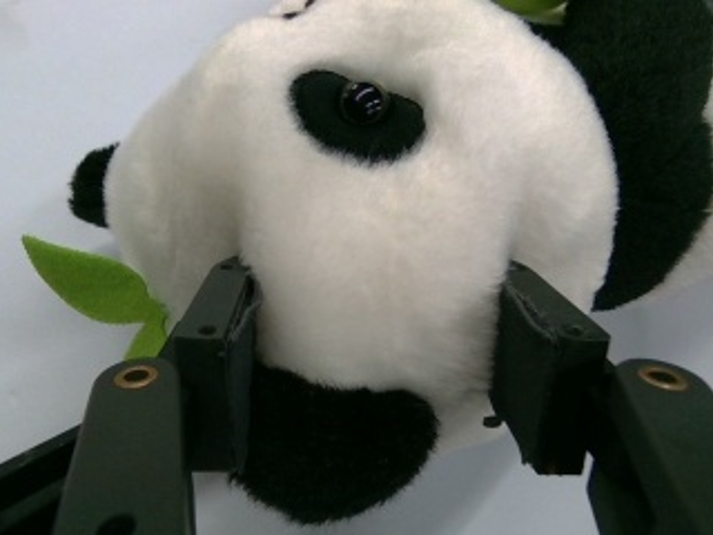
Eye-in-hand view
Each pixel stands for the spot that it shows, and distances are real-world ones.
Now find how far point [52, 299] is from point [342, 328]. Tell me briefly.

Around 12.5cm, point to point.

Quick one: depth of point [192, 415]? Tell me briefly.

It's 6.9cm away.

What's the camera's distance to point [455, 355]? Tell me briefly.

The camera is 8.7cm from point [455, 355].

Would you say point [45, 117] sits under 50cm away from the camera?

yes

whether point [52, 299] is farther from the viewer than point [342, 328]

yes

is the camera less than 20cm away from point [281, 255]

yes

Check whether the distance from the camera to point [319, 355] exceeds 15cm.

no

